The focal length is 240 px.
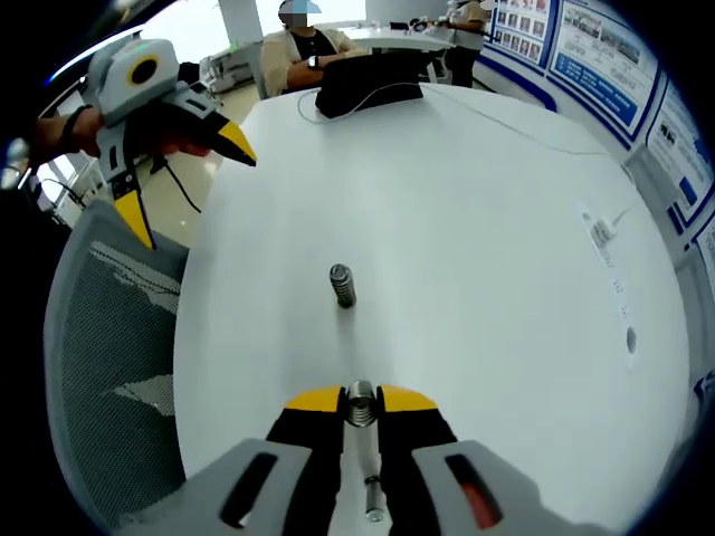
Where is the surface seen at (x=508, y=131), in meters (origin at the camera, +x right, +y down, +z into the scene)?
(0.298, -0.295, 0.341)

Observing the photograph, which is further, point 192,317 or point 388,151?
point 388,151

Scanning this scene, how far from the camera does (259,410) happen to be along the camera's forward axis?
16.5cm

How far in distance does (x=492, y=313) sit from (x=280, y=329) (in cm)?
19.4

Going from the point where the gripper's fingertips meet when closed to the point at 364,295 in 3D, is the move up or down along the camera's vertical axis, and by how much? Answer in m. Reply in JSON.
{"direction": "up", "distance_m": 0.045}

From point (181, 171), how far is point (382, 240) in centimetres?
247.2

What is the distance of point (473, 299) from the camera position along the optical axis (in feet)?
0.660

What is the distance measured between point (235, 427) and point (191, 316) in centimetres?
12.5

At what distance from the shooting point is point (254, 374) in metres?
0.179

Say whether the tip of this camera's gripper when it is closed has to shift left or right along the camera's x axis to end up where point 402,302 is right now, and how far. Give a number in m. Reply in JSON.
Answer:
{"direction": "right", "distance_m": 0.032}

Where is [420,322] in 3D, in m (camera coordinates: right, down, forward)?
(0.050, 0.039, 0.195)

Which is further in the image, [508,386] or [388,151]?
[388,151]

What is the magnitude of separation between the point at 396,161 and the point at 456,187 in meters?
0.087

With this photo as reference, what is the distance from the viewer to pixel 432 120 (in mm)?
344

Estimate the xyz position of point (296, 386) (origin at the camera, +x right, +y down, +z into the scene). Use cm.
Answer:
(-5.4, 9.2, 17.5)

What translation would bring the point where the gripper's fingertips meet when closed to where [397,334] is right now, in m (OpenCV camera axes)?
(0.025, -0.013, 0.066)

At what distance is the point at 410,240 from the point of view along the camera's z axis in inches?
9.09

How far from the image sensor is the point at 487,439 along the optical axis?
14.5cm

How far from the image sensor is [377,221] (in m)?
0.243

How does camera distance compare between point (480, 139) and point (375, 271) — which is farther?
point (480, 139)

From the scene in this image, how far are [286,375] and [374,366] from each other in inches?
2.94

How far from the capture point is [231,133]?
0.147 meters

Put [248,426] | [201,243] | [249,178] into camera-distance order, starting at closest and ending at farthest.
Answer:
1. [248,426]
2. [201,243]
3. [249,178]

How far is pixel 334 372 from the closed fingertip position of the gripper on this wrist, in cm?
6.3

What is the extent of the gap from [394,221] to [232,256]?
0.596 ft

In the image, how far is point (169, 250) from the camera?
0.221 m

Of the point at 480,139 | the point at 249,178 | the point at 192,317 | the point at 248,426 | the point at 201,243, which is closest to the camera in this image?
the point at 248,426
